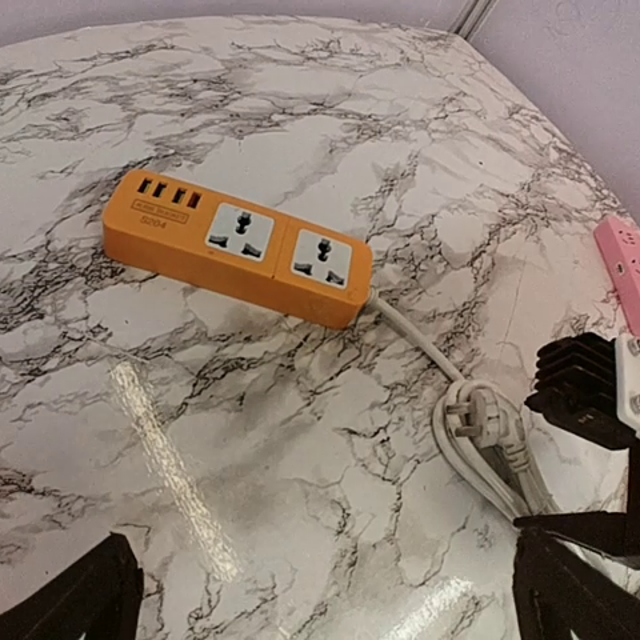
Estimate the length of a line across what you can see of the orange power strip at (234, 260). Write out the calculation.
Physical size ≈ 5.7 cm
Opposite edges: (224, 294), (252, 202)
Size in the image = √((252 − 224)² + (294 − 202)²) = 96 px
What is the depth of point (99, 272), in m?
0.240
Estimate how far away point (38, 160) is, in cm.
25.9
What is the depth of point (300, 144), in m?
0.349
